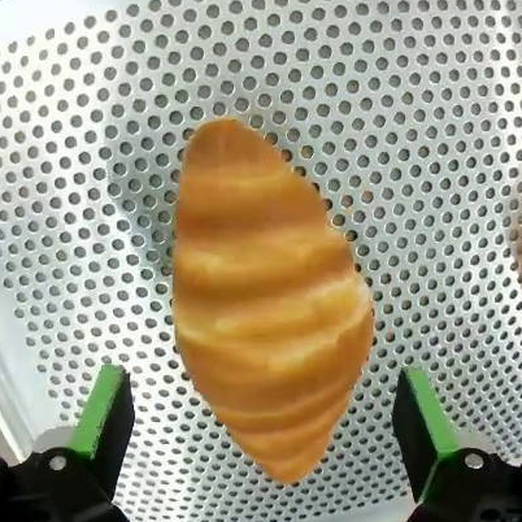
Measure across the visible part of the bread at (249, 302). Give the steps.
Real size: about 6.3 cm
Edge pixels: (177, 339), (349, 253)
Size in pixels = sqrt((349 - 177)^2 + (339 - 253)^2) = 192 px
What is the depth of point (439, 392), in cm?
20.6
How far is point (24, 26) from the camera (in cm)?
14.7
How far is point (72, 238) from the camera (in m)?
0.173
